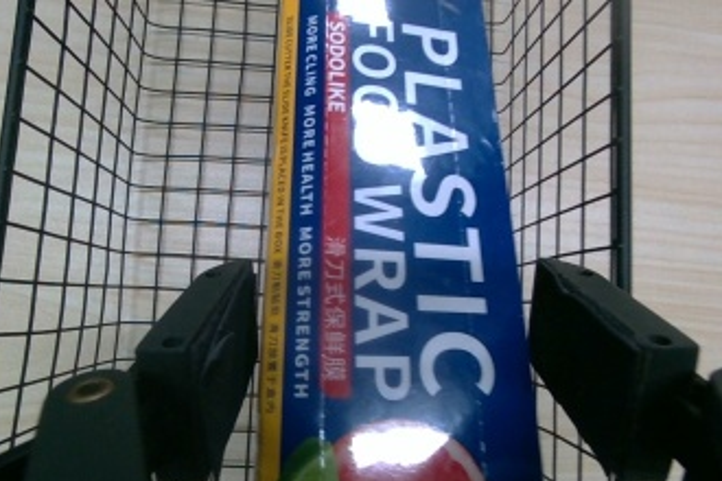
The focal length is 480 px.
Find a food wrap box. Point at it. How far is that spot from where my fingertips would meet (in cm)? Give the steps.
Where the fingertips would meet: pixel (388, 294), depth ≈ 11.4 cm
Food wrap box: pixel (397, 438), depth ≈ 7.8 cm
Forward = object depth - fingertip depth = 7.8 - 11.4 = -3.6 cm
Right of the fingertips ≈ -0.2 cm
Down from the fingertips ≈ 2.1 cm
Straight-line distance = √(forward² + right² + down²) = √((-3.6)² + (-0.2)² + 2.1²) = 4.2 cm
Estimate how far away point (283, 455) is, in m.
0.07
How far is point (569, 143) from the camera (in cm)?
20.0
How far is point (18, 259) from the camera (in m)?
0.18
